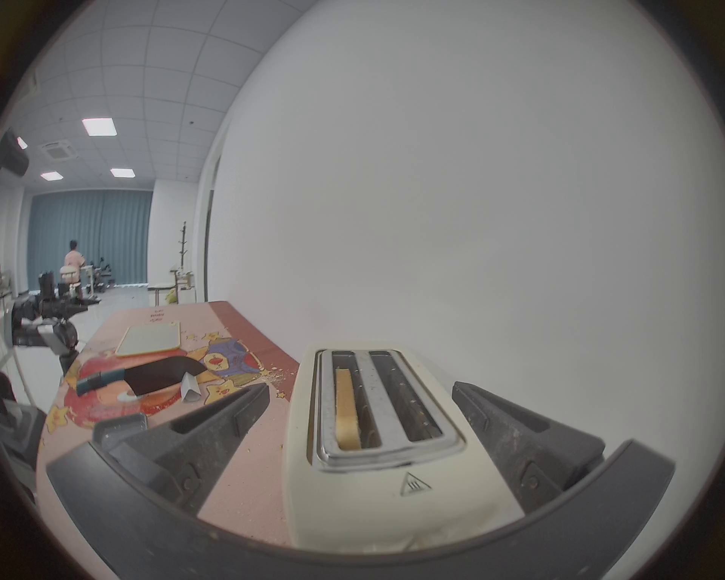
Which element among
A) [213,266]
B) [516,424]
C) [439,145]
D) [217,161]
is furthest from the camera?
[217,161]

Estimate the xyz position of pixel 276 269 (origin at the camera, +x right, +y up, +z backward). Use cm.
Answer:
(-23.9, 5.6, -52.1)

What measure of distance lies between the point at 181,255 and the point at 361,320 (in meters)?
4.751

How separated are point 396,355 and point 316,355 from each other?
0.094 meters

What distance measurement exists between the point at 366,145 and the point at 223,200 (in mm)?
1225

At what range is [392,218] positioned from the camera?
276mm

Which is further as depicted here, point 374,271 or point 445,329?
point 374,271

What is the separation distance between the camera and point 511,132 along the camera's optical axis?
0.158 meters

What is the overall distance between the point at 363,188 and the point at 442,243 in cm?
16.8

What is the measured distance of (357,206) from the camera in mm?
318

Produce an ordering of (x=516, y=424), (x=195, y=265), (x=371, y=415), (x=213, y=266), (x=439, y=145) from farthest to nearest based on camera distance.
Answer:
1. (x=195, y=265)
2. (x=213, y=266)
3. (x=439, y=145)
4. (x=371, y=415)
5. (x=516, y=424)

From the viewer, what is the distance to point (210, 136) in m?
2.011

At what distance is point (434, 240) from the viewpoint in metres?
0.237

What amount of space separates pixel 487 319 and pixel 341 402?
17.6 cm

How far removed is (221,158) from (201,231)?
5.529ft

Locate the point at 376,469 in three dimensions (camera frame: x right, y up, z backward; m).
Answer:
(0.007, -0.094, -0.081)

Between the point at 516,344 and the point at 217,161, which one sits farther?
the point at 217,161

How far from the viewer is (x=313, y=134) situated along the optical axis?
401 mm

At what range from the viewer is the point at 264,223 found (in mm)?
582

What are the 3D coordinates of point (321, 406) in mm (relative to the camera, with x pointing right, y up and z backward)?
(-31, -86, -131)

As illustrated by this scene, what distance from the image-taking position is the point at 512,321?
0.179 meters

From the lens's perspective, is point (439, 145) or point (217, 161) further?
point (217, 161)

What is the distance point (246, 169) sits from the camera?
74.7cm
